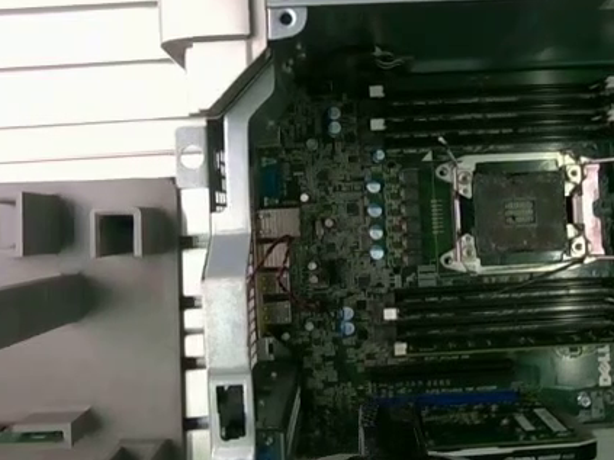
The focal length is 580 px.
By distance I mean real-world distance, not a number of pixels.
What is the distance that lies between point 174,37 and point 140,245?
0.522 ft

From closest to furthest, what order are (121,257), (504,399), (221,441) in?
1. (221,441)
2. (504,399)
3. (121,257)

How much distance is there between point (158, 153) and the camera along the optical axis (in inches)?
15.27

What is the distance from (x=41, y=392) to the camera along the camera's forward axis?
1.279 feet

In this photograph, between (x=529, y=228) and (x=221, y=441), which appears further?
(x=529, y=228)

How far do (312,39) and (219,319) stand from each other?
0.470 feet

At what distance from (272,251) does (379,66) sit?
128 millimetres

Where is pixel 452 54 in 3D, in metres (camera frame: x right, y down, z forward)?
(0.083, -0.100, 0.318)

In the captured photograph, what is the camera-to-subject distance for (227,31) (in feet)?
0.698

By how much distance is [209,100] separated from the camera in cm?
21.8

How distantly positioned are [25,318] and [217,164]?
163 millimetres

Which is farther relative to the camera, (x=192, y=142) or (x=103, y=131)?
(x=103, y=131)

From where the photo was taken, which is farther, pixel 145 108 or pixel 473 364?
pixel 145 108

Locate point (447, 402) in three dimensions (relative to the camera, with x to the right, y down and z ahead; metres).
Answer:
(0.086, 0.105, 0.349)

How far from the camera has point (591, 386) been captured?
35.4cm

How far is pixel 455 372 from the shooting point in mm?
358

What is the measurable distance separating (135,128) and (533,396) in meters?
0.308

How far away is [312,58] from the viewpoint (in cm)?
31.5

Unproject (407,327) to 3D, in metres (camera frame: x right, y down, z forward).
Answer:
(0.062, 0.060, 0.357)

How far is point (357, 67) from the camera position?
1.124 feet

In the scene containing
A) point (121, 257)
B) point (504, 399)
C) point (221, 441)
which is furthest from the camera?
point (121, 257)

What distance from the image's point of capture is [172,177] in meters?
0.387

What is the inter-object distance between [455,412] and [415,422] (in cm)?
20.3
